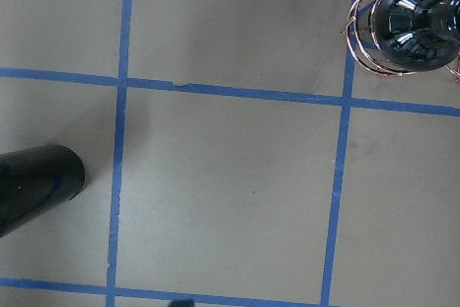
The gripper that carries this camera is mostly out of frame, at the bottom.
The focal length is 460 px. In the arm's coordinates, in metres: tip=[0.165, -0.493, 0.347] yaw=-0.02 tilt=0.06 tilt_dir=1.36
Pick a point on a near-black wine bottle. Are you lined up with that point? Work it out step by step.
Near-black wine bottle: pixel (426, 19)
Going straight down, the gripper lands at: (306, 174)
Error right in the picture ~ 0.072 m
Error up in the picture ~ 0.124 m
Picture right, in the arm's axes = (cos(yaw), sin(yaw)) = (cos(-0.02), sin(-0.02)) = (1.000, -0.020)
Picture up, in the arm's axes = (-sin(yaw), cos(yaw)) = (0.020, 1.000)
Move = error right * picture right + error up * picture up = 0.072 * (1.000, -0.020) + 0.124 * (0.020, 1.000) = (0.074, 0.123) m
Goal = tip + move = (0.165, -0.493) + (0.074, 0.123) = (0.239, -0.370) m
Length of the move = sqrt(0.074**2 + 0.123**2) = 0.144 m
Lined up (within 0.02 m)? 0.144 >= 0.02, so no
